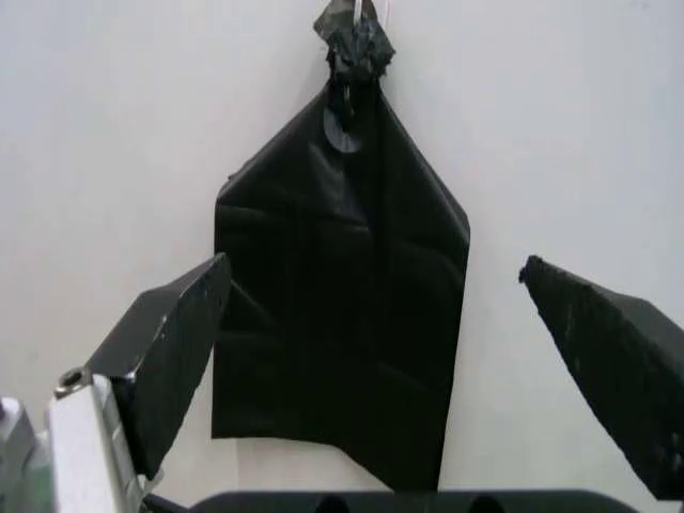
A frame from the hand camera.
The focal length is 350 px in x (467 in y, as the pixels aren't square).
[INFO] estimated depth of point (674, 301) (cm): 37.3
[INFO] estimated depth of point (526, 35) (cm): 37.4
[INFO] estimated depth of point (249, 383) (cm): 47.2
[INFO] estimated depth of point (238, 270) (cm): 44.6
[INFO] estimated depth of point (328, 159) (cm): 40.9
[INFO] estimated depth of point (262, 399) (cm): 47.5
